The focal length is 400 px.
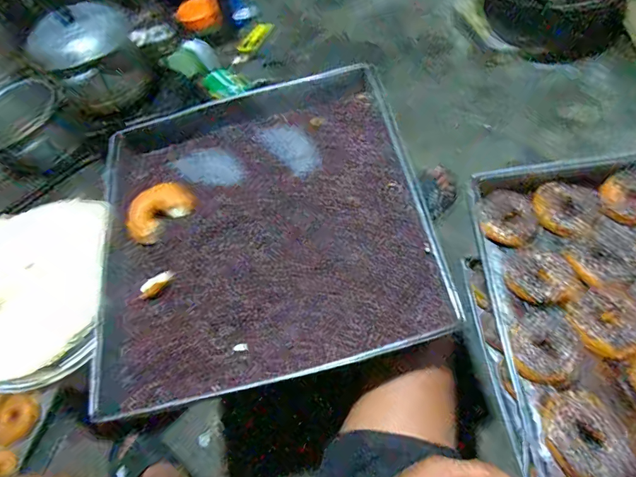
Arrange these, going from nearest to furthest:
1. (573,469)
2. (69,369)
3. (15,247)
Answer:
1. (573,469)
2. (69,369)
3. (15,247)

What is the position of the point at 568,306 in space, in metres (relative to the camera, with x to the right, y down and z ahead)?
(0.358, 0.097, 0.538)

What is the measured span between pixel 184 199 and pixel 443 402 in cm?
49.2

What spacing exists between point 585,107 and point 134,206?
1211 millimetres

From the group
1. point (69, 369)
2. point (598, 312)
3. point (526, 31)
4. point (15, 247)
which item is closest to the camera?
point (598, 312)

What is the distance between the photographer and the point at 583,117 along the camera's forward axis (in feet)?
3.635

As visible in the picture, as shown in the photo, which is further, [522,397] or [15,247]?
[15,247]

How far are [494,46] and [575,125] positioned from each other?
0.341 m

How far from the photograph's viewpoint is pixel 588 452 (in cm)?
45.3

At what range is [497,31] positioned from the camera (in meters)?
1.165

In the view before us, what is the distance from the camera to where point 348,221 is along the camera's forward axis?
578 millimetres

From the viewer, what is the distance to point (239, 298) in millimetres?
576

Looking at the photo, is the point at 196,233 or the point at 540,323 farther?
the point at 196,233

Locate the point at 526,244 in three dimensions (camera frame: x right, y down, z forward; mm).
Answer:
(326, 9, 592)

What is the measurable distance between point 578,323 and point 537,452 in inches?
7.18

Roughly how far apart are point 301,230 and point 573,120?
1003mm

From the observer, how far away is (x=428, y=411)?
1.740 feet

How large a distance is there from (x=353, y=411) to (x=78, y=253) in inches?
24.41

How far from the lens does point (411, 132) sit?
124.3 centimetres

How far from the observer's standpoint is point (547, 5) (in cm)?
112.3

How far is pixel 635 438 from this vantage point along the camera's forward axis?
0.451 metres

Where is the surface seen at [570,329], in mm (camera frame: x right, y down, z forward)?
(352, 126, 523)

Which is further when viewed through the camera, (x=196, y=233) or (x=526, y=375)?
(x=196, y=233)
